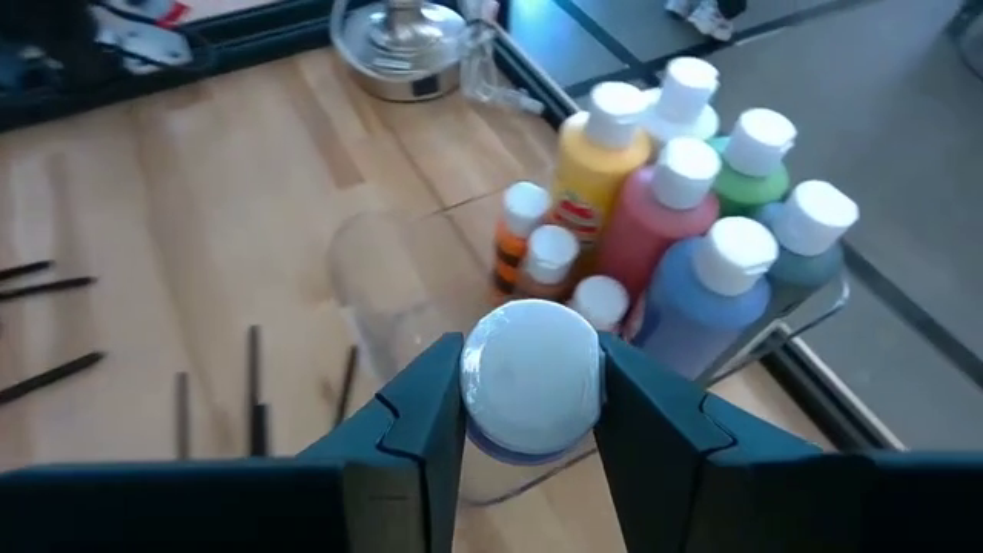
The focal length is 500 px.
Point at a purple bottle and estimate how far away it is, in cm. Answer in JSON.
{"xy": [708, 297], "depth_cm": 21.7}
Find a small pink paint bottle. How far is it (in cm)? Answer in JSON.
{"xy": [667, 209], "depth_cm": 24.3}
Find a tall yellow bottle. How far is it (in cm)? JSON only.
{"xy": [605, 143], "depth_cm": 26.1}
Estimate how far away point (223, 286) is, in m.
0.37
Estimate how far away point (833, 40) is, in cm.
212.3
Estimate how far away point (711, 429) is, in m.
0.06
